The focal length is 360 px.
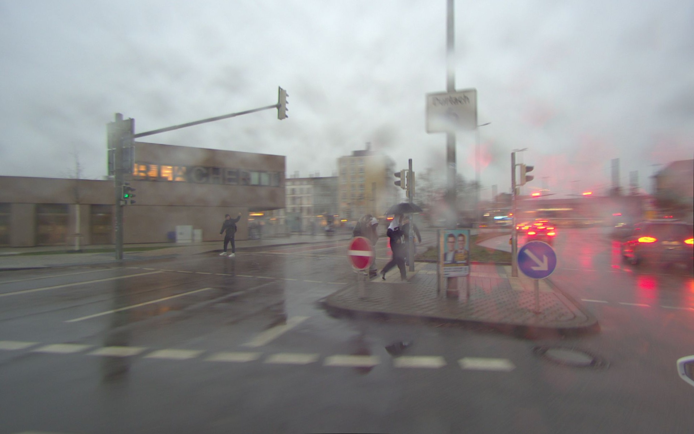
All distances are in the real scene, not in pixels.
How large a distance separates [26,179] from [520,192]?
2362 inches

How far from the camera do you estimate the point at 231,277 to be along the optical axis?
1564 centimetres

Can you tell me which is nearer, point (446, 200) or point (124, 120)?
point (446, 200)

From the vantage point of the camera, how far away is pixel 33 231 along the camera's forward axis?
24.1m

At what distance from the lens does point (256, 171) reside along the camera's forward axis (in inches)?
1272

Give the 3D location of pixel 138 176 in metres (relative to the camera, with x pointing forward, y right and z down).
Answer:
(27.33, -16.18, -3.18)

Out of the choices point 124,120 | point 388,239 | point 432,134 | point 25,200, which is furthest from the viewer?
point 25,200

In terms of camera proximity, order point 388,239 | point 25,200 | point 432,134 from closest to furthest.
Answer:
1. point 388,239
2. point 432,134
3. point 25,200

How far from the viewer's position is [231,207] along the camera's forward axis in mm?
30815

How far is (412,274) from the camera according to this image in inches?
254

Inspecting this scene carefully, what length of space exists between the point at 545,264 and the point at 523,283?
11.0ft

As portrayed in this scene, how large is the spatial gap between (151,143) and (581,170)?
97.3 feet

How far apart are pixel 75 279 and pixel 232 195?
2289 centimetres

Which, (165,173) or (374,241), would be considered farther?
(165,173)

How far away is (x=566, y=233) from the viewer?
5.44 m

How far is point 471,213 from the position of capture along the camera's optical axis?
20.5ft

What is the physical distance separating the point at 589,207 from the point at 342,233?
13.1 ft

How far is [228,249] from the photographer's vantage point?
52.7 feet

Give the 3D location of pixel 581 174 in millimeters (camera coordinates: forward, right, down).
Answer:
(5404, 3516, -651)

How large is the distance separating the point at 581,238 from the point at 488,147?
7.42 feet

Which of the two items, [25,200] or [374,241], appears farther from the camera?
[25,200]

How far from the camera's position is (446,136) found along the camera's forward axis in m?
6.93

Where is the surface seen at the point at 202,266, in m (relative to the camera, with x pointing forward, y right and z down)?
(29.52, -12.19, 3.69)
